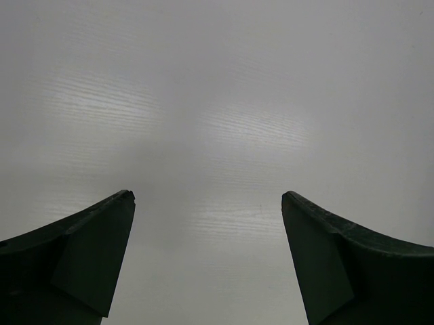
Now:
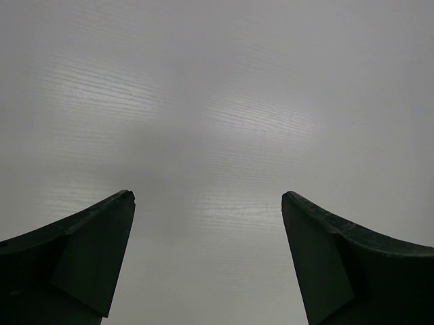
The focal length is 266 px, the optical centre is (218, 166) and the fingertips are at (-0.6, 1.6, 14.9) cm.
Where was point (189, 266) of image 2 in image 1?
[186, 269]
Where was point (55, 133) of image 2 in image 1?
[55, 138]
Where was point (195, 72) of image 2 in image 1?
[190, 80]
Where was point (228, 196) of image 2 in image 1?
[223, 198]
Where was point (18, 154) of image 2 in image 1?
[18, 160]
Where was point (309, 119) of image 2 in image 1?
[300, 123]
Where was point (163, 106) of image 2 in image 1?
[159, 113]
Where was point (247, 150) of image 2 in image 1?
[241, 153]
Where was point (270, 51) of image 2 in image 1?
[262, 60]
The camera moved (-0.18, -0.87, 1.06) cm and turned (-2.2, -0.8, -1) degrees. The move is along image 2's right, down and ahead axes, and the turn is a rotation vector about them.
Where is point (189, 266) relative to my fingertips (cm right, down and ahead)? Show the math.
Same point in image 1: (186, 269)
Lens distortion: small
Without the rotation = (186, 269) rotated by (2.2, 0.8, 1) degrees = (189, 257)
Shift in y = 257 - 266 = -9 px, too small to triangulate
Depth ≈ 32.1 cm
Right of the camera ≈ -3.6 cm
Down from the camera ≈ 12.2 cm
From the fingertips = (right, down, depth) - fingertips = (-3.6, 12.2, 32.1) - (-0.6, 1.6, 14.9) = (-3.0, 10.6, 17.2) cm
Between the fingers? no
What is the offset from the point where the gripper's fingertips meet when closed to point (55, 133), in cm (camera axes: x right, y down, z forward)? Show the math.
Same point in image 1: (55, 138)
Lens distortion: small
Without the rotation = (55, 138) rotated by (2.2, 0.8, 1) degrees = (60, 125)
Shift in y = 125 - 133 = -8 px, too small to triangulate
Depth ≈ 25.8 cm
Right of the camera ≈ -16.0 cm
Down from the camera ≈ -3.3 cm
From the fingertips = (right, down, depth) - fingertips = (-16.0, -3.3, 25.8) - (-0.6, 1.6, 14.9) = (-15.4, -4.9, 10.9) cm
Between the fingers? no
